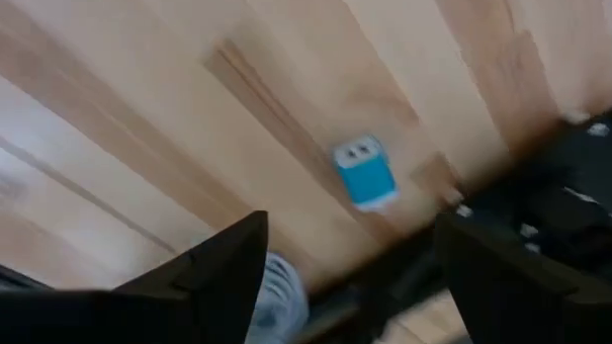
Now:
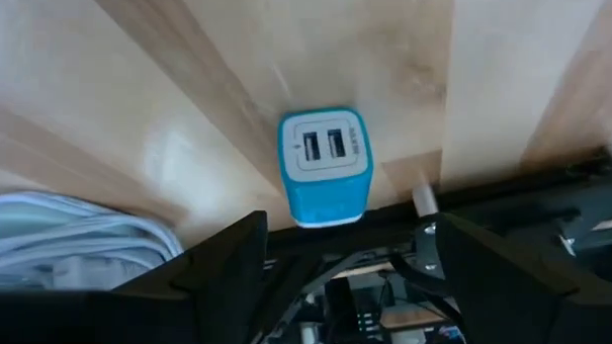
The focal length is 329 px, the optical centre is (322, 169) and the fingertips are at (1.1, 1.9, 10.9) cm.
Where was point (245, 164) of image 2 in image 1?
[324, 193]
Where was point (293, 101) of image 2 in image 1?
[336, 139]
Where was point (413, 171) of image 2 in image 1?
[434, 178]
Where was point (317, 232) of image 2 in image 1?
[387, 252]
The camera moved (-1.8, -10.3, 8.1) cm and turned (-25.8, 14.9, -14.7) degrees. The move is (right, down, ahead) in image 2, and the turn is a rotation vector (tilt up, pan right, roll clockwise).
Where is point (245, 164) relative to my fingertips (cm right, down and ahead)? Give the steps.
In image 1: (324, 193)
Lens distortion: small
Corrected for the turn = (324, 193) rotated by (25.8, -14.9, 14.7) degrees = (247, 25)
Shift in y = 25 − 164 = -139 px
Pixels from centre = 25 − 169 = -144 px
Depth = (focal length × move down − pixels from centre × move ahead) / shift = (329 × (-10.3) − (-144) × 8.1) / (-139) = (-3388.7 − (-1166.4)) / (-139) = -2222.3 / (-139) = 16.0 cm
Right of the camera = (x − centre x) × depth / focal length = (245 − 322) × 16.0 / 329 = -3.7 cm
Down from the camera = (y − centre y) × depth / focal length = (164 − 169) × 16.0 / 329 = -0.2 cm
Offset = (right, down, depth) − fingertips = (-3.7, -0.2, 16.0) − (1.1, 1.9, 10.9) = (-4.8, -2.1, 5.1) cm
Between the fingers? no
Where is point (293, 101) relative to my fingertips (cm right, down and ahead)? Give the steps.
In image 1: (336, 139)
Lens distortion: small
Corrected for the turn = (336, 139) rotated by (25.8, -14.9, 14.7) degrees = (274, -37)
Shift in y = -37 − 101 = -138 px
Pixels from centre = -37 − 169 = -206 px
Depth = (focal length × move down − pixels from centre × move ahead) / shift = (329 × (-10.3) − (-206) × 8.1) / (-138) = (-3388.7 − (-1668.6)) / (-138) = -1720.1 / (-138) = 12.5 cm
Right of the camera = (x − centre x) × depth / focal length = (293 − 322) × 12.5 / 329 = -1.1 cm
Down from the camera = (y − centre y) × depth / focal length = (101 − 169) × 12.5 / 329 = -2.6 cm
Offset = (right, down, depth) − fingertips = (-1.1, -2.6, 12.5) − (1.1, 1.9, 10.9) = (-2.2, -4.5, 1.6) cm
Between the fingers? no
